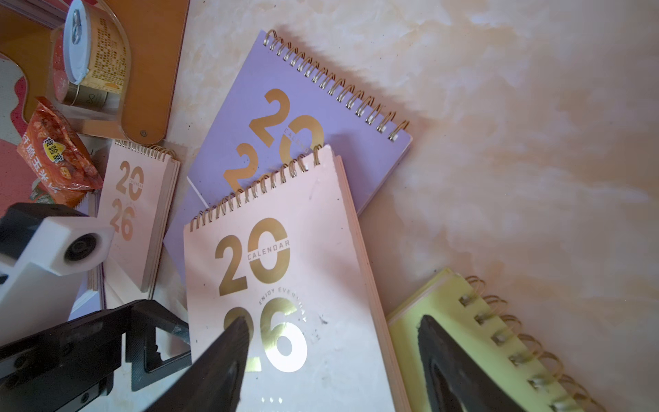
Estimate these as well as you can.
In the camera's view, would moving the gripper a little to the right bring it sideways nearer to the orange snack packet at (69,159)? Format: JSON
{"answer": "no"}

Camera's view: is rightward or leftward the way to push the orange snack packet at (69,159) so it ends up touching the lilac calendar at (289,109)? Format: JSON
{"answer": "rightward"}

